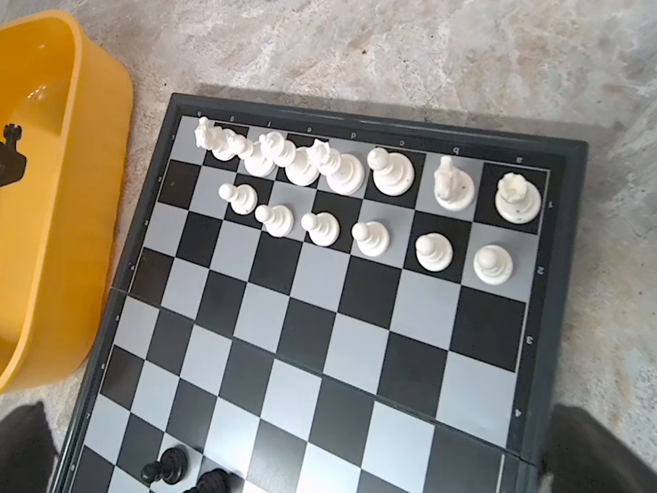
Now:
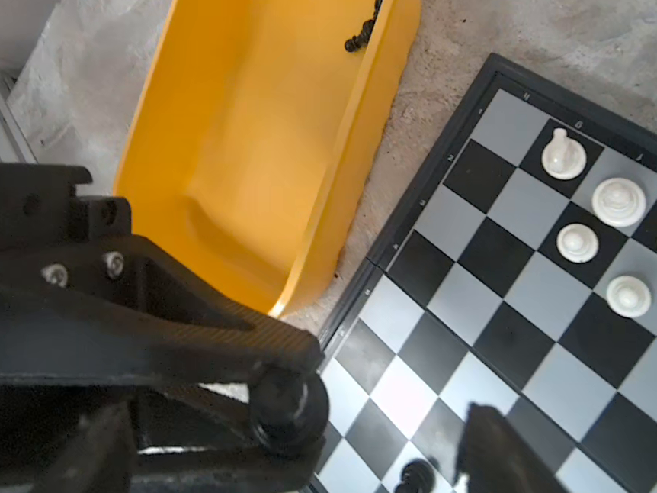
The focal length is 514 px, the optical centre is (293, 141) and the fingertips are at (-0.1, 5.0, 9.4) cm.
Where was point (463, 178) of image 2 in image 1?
[170, 190]
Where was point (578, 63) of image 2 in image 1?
[237, 84]
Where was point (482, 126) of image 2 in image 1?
[176, 147]
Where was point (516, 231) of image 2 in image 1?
[208, 212]
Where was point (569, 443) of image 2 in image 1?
[270, 357]
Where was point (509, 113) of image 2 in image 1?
[190, 130]
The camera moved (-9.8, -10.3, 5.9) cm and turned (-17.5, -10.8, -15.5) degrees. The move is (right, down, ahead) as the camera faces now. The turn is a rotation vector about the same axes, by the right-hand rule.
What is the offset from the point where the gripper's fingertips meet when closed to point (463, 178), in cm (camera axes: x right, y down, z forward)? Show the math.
In image 1: (170, 190)
Lens distortion: small
Corrected for the turn = (170, 190) rotated by (17.5, 10.8, 15.5) degrees = (280, 12)
Shift in x = 280 − 463 = -183 px
Pixels from centre = 280 − 293 = -13 px
Depth = (focal length × move right − pixels from centre × move ahead) ÷ shift = (514 × (-9.8) − (-13) × 5.9) ÷ (-183) = (-5037.2 − (-76.7)) ÷ (-183) = -4960.5 ÷ (-183) = 27.1 cm
Right of the camera = (x − centre x) × depth ÷ focal length = (463 − 293) × 27.1 ÷ 514 = 9.0 cm
Down from the camera = (y − centre y) × depth ÷ focal length = (178 − 141) × 27.1 ÷ 514 = 2.0 cm
From the fingertips = (right, down, depth) − fingertips = (9.0, 2.0, 27.1) − (-0.1, 5.0, 9.4) = (9.1, -3.0, 17.7) cm
If I closed now, would that point be between the fingertips? no
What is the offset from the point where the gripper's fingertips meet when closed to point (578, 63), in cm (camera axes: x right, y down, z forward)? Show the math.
In image 1: (237, 84)
Lens distortion: small
Corrected for the turn = (237, 84) rotated by (17.5, 10.8, 15.5) degrees = (375, -85)
Shift in x = 375 − 578 = -203 px
Pixels from centre = 375 − 293 = 82 px
Depth = (focal length × move right − pixels from centre × move ahead) ÷ shift = (514 × (-9.8) − 82 × 5.9) ÷ (-203) = (-5037.2 − 483.8) ÷ (-203) = -5521 ÷ (-203) = 27.2 cm
Right of the camera ≈ 15.1 cm
Down from the camera ≈ -3.9 cm
From the fingertips = (right, down, depth) − fingertips = (15.1, -3.9, 27.2) − (-0.1, 5.0, 9.4) = (15.2, -8.9, 17.8) cm
If I closed now, would that point be between the fingertips? no
